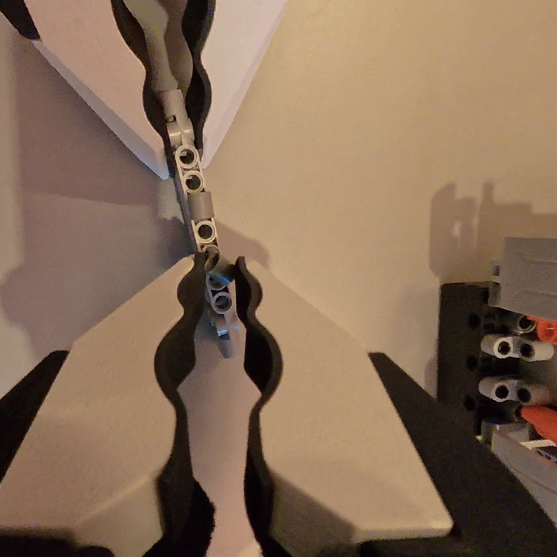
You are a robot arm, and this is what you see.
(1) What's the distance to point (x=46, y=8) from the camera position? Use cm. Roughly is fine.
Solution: 10 cm
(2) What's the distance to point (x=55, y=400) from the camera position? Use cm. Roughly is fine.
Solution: 8 cm
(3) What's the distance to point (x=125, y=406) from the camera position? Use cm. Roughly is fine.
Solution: 8 cm
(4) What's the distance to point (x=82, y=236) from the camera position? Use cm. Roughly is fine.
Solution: 17 cm
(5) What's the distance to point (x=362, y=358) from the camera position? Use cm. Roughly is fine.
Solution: 9 cm
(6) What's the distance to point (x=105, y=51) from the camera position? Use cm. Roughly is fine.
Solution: 11 cm
